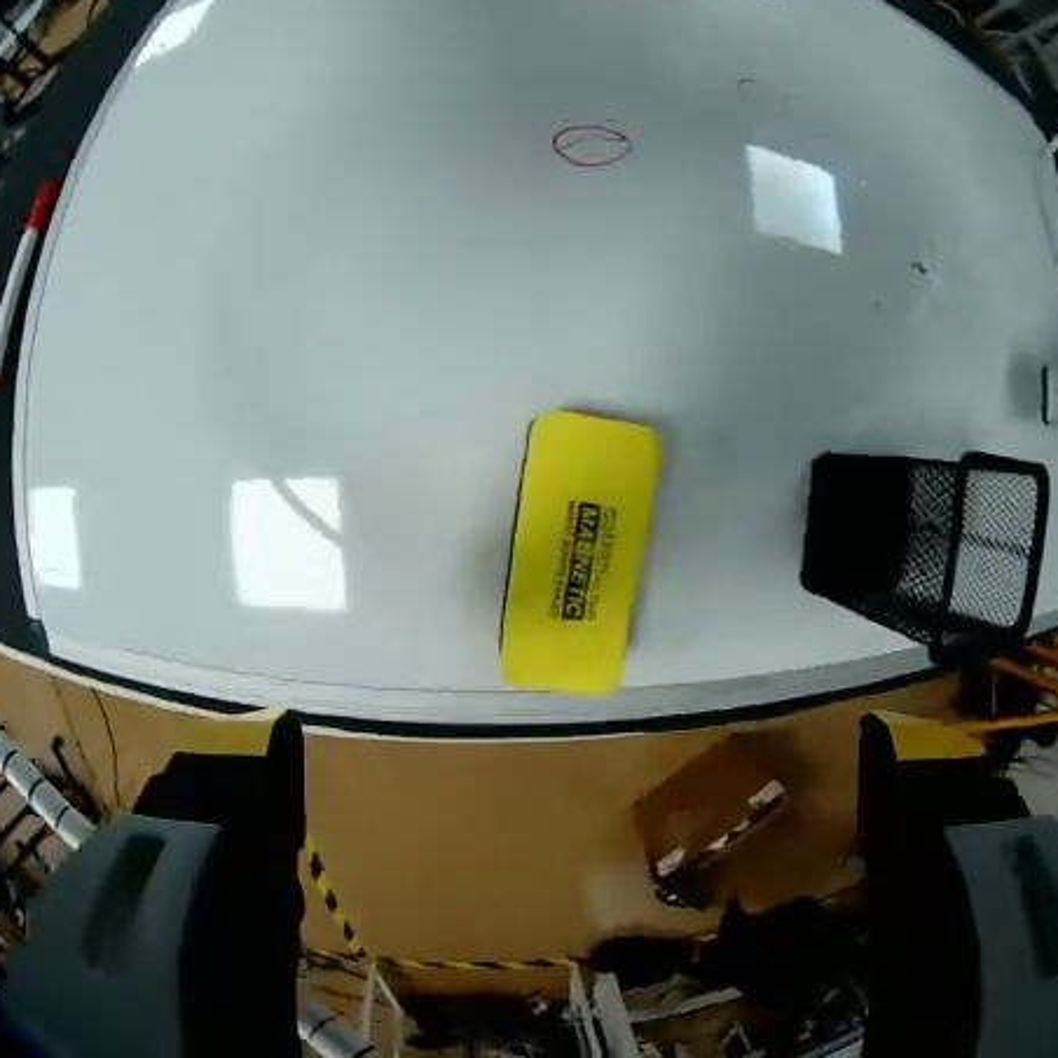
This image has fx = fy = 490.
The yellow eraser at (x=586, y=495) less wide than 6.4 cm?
yes

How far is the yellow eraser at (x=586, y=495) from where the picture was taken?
Depth: 7.2 in.

